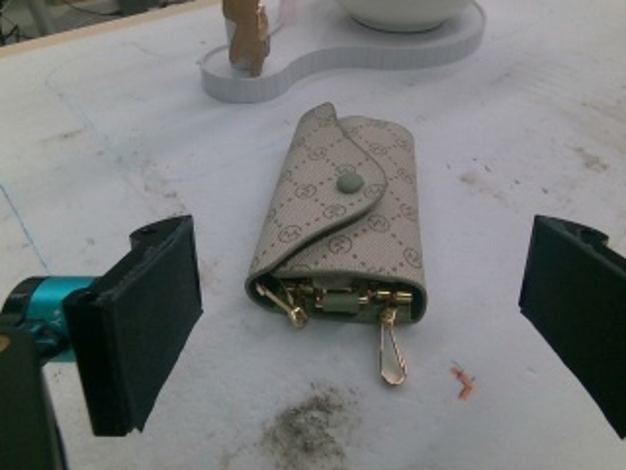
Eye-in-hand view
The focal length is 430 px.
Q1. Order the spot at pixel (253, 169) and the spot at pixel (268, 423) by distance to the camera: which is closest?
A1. The spot at pixel (268, 423), by the look of it.

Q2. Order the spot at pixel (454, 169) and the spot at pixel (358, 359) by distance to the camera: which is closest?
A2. The spot at pixel (358, 359), by the look of it.

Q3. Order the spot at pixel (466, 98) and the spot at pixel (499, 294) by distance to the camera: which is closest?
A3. The spot at pixel (499, 294), by the look of it.

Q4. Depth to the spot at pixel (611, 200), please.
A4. Roughly 20.9 centimeters from the viewpoint.

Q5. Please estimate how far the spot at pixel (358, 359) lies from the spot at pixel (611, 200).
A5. Around 15.8 centimeters, point to point.

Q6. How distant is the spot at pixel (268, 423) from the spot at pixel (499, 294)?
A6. Somewhere around 10.2 centimeters.

